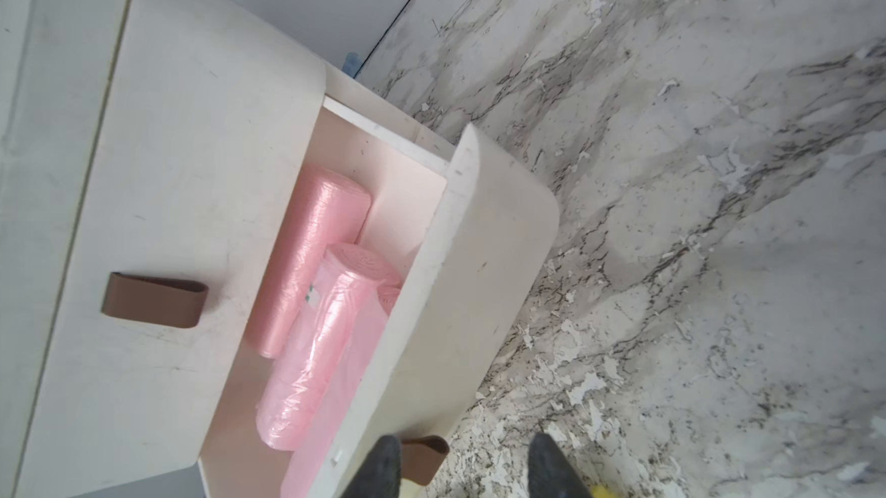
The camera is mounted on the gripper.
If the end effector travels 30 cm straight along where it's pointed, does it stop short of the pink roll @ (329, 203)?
nope
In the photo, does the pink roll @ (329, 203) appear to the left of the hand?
yep
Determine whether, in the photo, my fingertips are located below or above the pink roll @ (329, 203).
below
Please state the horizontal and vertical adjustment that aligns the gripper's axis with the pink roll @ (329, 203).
left: 8.3 cm, then up: 2.2 cm
